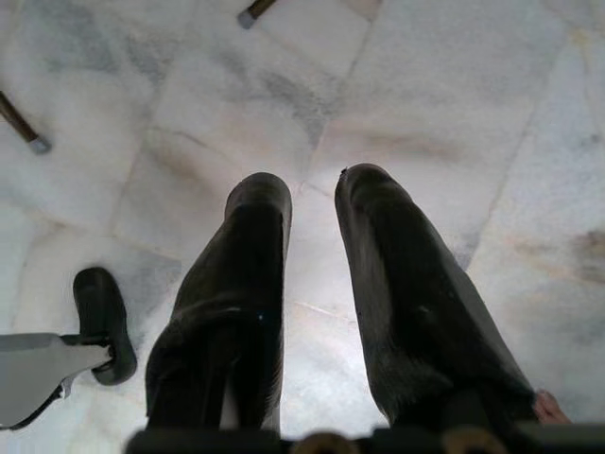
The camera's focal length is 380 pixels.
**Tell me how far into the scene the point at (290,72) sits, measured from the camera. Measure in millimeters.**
659 millimeters.

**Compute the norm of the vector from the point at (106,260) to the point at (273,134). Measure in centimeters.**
35.3 centimeters.

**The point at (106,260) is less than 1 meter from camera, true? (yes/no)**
Yes.

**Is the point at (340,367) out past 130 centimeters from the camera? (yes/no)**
No.

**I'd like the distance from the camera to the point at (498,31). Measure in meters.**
0.682 meters.

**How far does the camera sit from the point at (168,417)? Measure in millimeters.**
61 millimeters.

